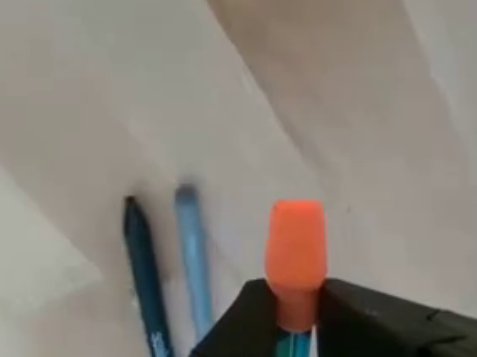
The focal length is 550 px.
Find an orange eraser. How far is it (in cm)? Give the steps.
Location: (294, 246)
Edges: (295, 201), (295, 330)
Size in the image = 330 - 201 = 129 px
Physical size ≈ 2.3 cm
Distance from the camera = focal length · physical size / size in the image = 550 · 2.3 / 129 = 9.8 cm
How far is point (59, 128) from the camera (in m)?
0.19
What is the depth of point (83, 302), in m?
0.23
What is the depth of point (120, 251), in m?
0.21
